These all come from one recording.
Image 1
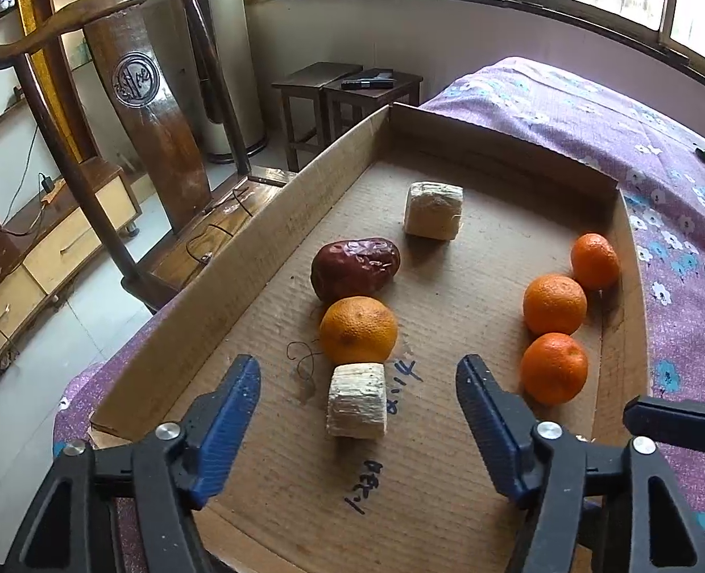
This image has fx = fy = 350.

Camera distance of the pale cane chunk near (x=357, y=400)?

Seen from the camera, the pale cane chunk near (x=357, y=400) lies at a depth of 12.2 cm.

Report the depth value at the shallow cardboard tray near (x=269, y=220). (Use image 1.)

The distance between the lens and the shallow cardboard tray near (x=269, y=220) is 18.1 cm.

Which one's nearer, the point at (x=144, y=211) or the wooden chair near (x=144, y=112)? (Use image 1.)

Out of the point at (x=144, y=211) and the wooden chair near (x=144, y=112), closest to the camera is the wooden chair near (x=144, y=112).

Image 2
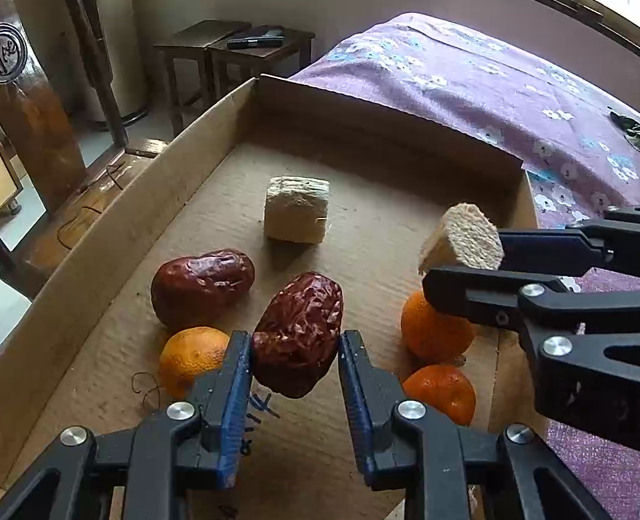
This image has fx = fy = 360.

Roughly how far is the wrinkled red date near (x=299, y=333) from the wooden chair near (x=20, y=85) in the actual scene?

The Euclidean distance from the wrinkled red date near (x=299, y=333) to the wooden chair near (x=20, y=85) measures 62.4 cm.

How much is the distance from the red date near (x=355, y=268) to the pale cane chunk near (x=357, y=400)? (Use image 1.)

From the red date near (x=355, y=268) to the pale cane chunk near (x=357, y=400) it is 6.4 cm.

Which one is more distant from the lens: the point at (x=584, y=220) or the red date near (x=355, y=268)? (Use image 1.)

As for the point at (x=584, y=220) and the red date near (x=355, y=268), the farther away is the point at (x=584, y=220).

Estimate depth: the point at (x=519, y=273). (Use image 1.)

The depth of the point at (x=519, y=273) is 19.5 cm.

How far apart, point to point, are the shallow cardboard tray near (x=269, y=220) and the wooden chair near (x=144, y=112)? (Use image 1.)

Taking depth into account, the shallow cardboard tray near (x=269, y=220) and the wooden chair near (x=144, y=112) are 51.6 cm apart.

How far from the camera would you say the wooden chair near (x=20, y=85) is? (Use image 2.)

The depth of the wooden chair near (x=20, y=85) is 38.3 cm.

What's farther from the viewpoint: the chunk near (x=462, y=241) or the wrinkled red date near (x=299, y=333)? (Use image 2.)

Of the chunk near (x=462, y=241) and the wrinkled red date near (x=299, y=333), the one sitting further away is the chunk.

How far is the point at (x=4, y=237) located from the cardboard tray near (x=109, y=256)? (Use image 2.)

Taking depth into account, the point at (x=4, y=237) and the cardboard tray near (x=109, y=256) are 153.3 cm apart.

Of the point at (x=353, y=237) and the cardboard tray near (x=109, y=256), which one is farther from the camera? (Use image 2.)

Given the cardboard tray near (x=109, y=256) and the point at (x=353, y=237), the farther one from the lens is the point at (x=353, y=237).

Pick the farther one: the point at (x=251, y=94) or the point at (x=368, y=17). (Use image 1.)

Of the point at (x=251, y=94) and the point at (x=368, y=17), the more remote from the camera is the point at (x=251, y=94).

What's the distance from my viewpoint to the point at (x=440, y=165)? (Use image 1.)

The point at (x=440, y=165) is at a depth of 26.3 cm.

